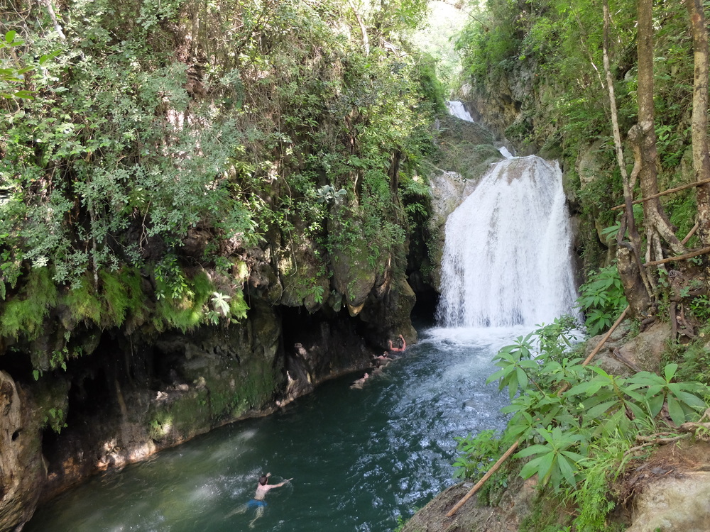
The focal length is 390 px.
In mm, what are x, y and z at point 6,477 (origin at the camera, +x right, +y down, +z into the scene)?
(-4725, 2860, 5344)

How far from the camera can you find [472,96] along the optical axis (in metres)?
24.3

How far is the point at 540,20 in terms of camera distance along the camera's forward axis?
12.1 metres

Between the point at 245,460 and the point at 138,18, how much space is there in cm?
751

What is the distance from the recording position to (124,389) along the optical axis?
742 cm

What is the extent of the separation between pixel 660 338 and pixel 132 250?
7.34m

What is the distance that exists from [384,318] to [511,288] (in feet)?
14.3

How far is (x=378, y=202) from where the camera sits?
987cm

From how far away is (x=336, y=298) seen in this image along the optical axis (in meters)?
9.34

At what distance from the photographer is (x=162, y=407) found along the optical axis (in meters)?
7.61

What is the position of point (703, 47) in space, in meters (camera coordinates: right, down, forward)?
(3.12, -1.96, 3.53)

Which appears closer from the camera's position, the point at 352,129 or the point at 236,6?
the point at 236,6

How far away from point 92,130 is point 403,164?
9.29m

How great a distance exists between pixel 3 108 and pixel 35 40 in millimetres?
1019

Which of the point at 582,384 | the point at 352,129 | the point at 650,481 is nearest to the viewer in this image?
the point at 650,481

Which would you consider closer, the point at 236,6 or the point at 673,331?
the point at 673,331

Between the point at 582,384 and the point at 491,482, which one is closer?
the point at 582,384

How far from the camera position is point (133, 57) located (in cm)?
604

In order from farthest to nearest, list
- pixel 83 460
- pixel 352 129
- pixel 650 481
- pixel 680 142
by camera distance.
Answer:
pixel 352 129 → pixel 83 460 → pixel 680 142 → pixel 650 481

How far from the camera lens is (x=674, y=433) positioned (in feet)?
7.83

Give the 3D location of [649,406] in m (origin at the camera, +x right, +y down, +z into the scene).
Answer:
(1.83, 0.88, 2.46)

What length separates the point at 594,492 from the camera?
231 cm

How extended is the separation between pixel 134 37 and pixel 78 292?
4162 millimetres
